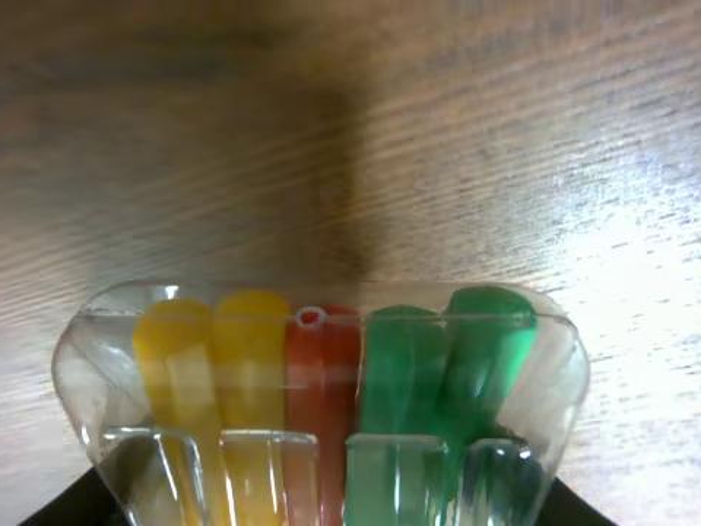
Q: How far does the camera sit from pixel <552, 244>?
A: Roughly 114 millimeters from the viewpoint.
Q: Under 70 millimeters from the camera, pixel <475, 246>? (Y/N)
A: N
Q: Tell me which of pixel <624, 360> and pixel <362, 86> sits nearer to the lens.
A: Pixel <362, 86> sits closer.
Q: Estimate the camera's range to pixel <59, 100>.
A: Pixel <59, 100> sits about 101 millimeters away.
